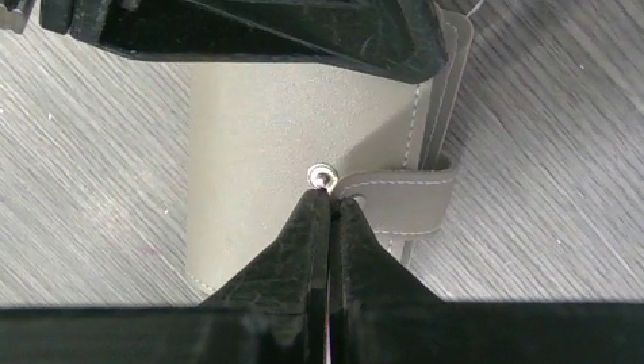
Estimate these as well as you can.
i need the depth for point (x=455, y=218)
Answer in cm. 18.8
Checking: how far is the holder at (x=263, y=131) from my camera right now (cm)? 18.3
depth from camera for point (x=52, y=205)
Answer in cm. 24.4
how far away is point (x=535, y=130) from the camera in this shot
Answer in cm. 16.7
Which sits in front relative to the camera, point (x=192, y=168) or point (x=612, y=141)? point (x=612, y=141)
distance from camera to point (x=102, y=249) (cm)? 24.7
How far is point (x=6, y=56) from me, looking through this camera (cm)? 21.6
